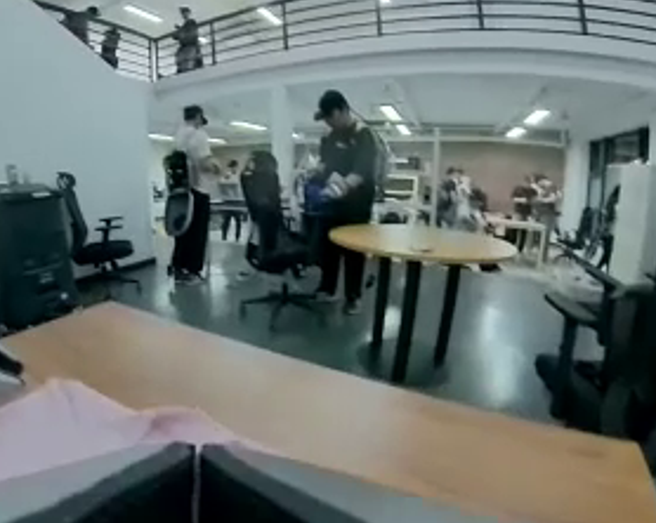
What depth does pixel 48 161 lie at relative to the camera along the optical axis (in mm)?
2339

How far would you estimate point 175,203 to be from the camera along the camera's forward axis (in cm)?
298.5

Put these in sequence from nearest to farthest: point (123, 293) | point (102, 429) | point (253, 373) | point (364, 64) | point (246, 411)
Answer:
point (102, 429), point (246, 411), point (253, 373), point (123, 293), point (364, 64)

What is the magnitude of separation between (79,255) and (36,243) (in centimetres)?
80.6

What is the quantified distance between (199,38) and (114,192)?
3.580 metres

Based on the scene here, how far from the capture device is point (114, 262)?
2.914m

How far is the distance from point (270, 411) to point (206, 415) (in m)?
0.089

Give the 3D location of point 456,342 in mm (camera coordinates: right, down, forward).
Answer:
(953, 576, 2669)

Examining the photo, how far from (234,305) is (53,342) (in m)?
2.448

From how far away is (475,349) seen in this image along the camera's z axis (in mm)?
2580

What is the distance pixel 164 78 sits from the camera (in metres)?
5.051

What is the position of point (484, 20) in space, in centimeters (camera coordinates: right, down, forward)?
(212.2, -290.4, 409.0)

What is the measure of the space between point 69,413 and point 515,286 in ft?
16.014

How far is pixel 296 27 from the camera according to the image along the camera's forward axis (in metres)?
4.743

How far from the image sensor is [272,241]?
7.959 feet

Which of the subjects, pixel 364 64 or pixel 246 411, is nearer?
pixel 246 411

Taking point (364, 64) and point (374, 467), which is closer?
point (374, 467)

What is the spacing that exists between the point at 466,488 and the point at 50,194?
2.486 metres

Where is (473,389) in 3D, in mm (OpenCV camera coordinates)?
(855, 710, 2043)

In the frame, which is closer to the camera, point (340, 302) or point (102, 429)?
point (102, 429)

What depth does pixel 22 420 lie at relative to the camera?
30.1cm

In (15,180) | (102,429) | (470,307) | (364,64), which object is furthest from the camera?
(364,64)

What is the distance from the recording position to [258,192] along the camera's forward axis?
239.8 cm
